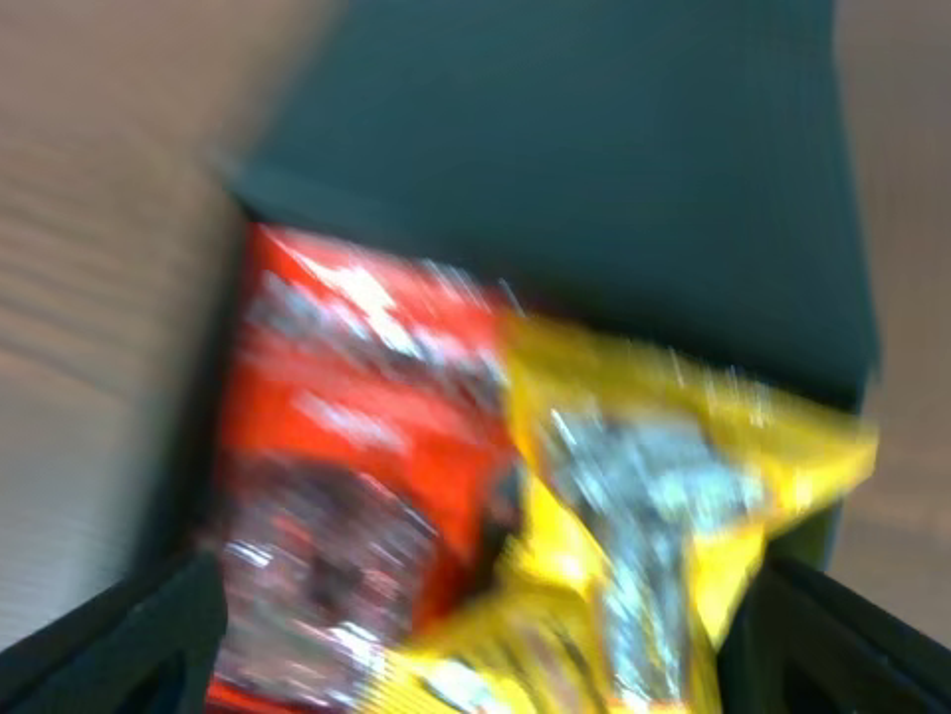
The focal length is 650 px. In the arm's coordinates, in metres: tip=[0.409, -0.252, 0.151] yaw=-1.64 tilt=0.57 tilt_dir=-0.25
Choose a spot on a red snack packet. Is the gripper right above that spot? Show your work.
Red snack packet: at (367, 449)
Spot straight below the gripper: (438, 499)
Gap right in the picture: about -0.022 m
Gap up in the picture: about 0.016 m
Picture right, in the arm's axes = (cos(yaw), sin(yaw)) = (cos(-1.64), sin(-1.64)) = (-0.069, -0.998)
Picture up, in the arm's axes = (-sin(yaw), cos(yaw)) = (0.998, -0.069)
Move = gap right * picture right + gap up * picture up = -0.022 * (-0.069, -0.998) + 0.016 * (0.998, -0.069) = (0.017, 0.021) m
New position = tip + move = (0.409, -0.252) + (0.017, 0.021) = (0.426, -0.231) m
Distance to move = sqrt(0.017^2 + 0.021^2) = 0.027 m
Lined up (within 0.02 m)? 0.027 >= 0.02, so no
